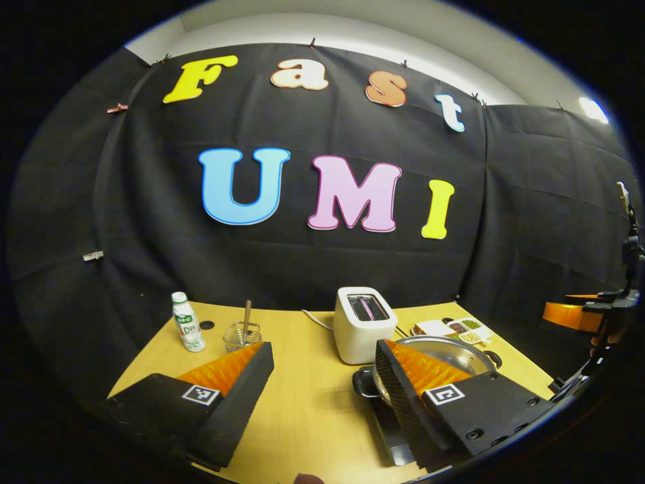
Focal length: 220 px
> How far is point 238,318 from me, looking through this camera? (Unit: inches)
Point 238,318 sits about 26.2 inches away.
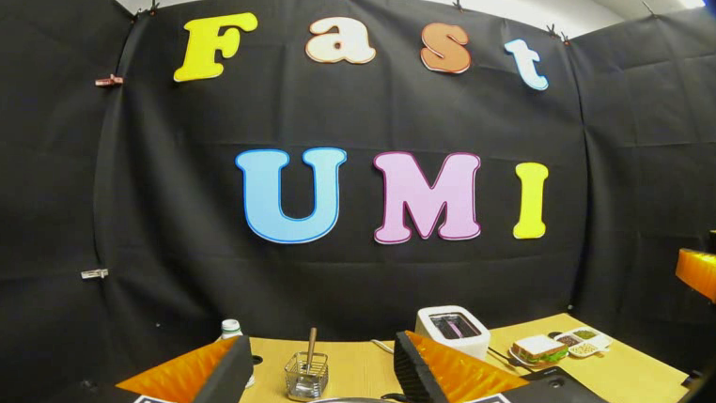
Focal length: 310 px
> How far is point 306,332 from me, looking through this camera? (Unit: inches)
Point 306,332 sits about 34.8 inches away.
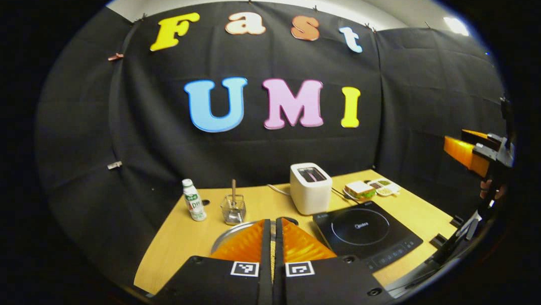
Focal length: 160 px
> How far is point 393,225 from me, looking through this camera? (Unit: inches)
Point 393,225 sits about 13.7 inches away.
